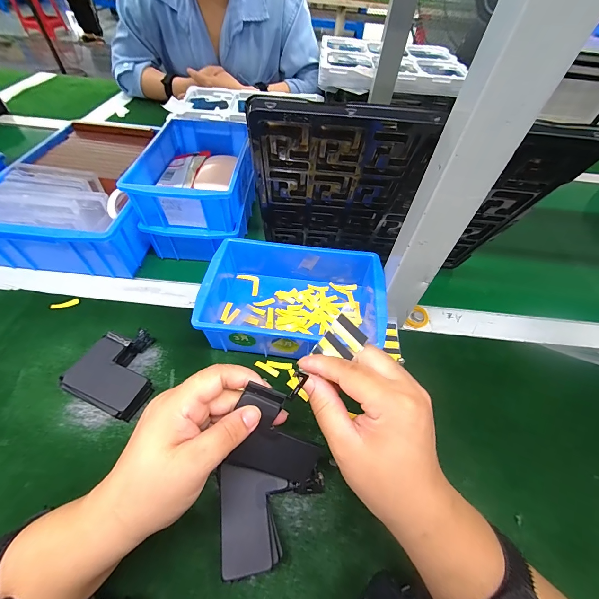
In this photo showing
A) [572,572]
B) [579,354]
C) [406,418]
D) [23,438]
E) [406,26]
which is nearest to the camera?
[406,418]

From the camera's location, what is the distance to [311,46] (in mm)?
721

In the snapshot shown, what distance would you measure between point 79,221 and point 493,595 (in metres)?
0.514

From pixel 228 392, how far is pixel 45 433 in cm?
21.1

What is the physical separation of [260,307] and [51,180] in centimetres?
34.6

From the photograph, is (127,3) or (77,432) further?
(127,3)

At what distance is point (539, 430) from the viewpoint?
0.300 m

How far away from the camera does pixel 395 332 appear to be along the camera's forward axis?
35.2cm

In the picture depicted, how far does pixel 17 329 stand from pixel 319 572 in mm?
412

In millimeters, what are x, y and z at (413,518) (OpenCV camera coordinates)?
(64, 123, 163)

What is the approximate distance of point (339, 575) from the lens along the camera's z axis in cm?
22.9

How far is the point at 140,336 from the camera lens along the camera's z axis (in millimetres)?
322

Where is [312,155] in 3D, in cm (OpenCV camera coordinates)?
(1.3, -13.4, 27.2)

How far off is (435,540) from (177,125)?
561mm

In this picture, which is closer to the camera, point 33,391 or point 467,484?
point 467,484

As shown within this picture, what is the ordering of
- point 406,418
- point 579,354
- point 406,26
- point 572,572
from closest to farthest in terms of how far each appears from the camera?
point 406,418 → point 572,572 → point 579,354 → point 406,26

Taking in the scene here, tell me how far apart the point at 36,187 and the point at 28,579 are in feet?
1.451

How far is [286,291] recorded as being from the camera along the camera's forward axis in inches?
15.37

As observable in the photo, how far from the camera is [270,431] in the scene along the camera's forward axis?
216mm

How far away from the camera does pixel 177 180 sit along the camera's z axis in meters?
0.406

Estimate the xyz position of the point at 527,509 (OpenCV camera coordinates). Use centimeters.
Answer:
(20.4, 18.8, 26.0)

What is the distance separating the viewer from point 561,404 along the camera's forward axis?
309 mm

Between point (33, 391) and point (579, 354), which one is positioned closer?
point (33, 391)
